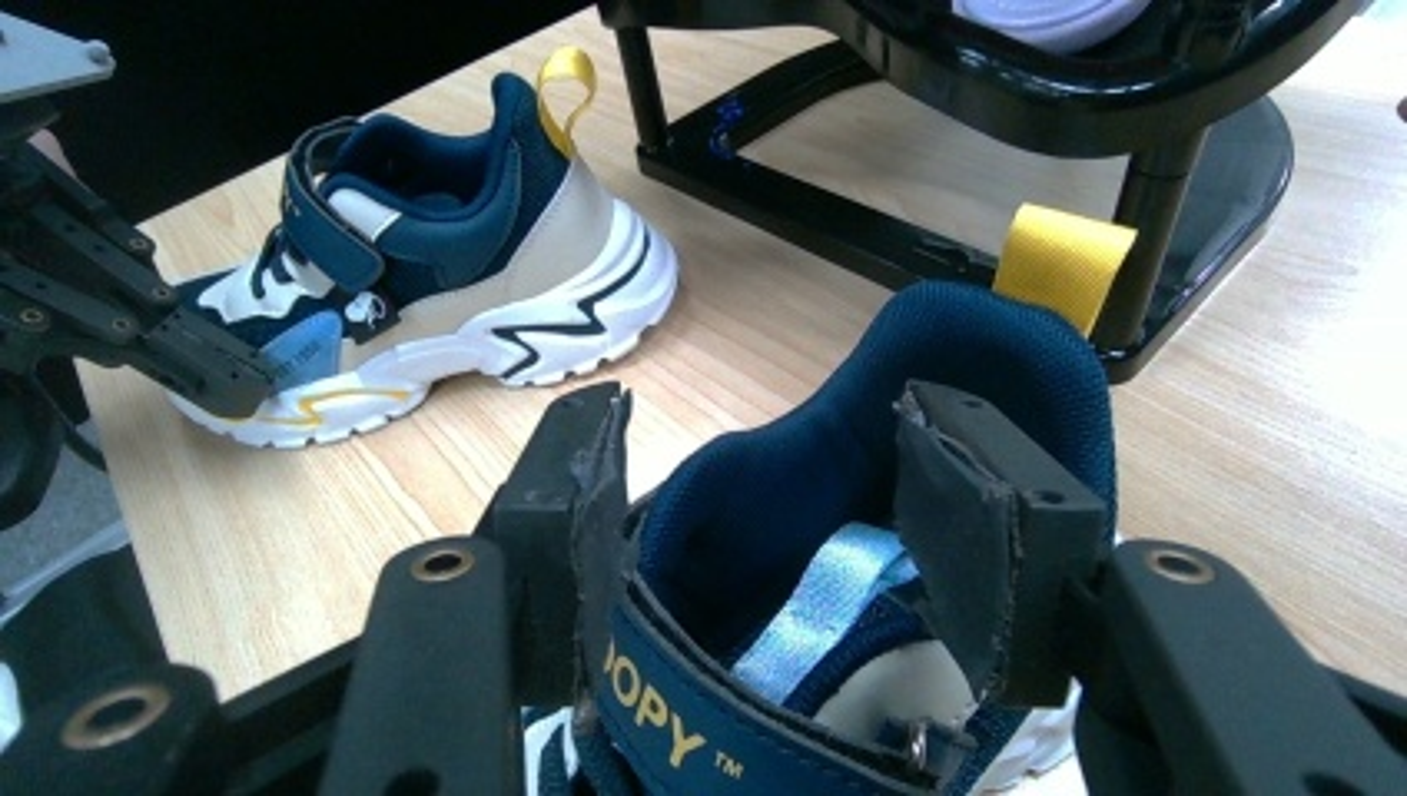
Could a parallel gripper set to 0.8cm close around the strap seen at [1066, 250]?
No.
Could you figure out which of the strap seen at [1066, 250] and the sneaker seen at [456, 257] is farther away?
sneaker
